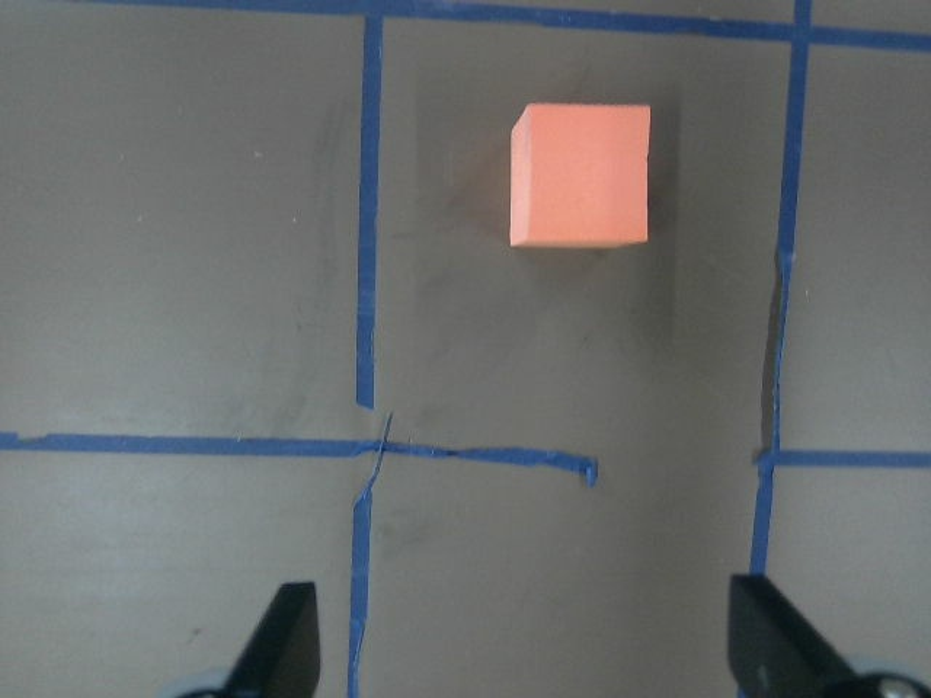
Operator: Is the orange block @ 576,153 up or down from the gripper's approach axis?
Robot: Go up.
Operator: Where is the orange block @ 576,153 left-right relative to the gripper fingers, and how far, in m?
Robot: Looks like 0.036 m to the right.
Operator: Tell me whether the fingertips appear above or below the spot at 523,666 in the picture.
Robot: In the picture, the fingertips are above the spot at 523,666.
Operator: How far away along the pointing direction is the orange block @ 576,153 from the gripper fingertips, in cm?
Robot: Roughly 16.6 cm.
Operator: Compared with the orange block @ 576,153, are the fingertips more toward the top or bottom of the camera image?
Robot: The fingertips are nearer the bottom of the camera image than the orange block @ 576,153.
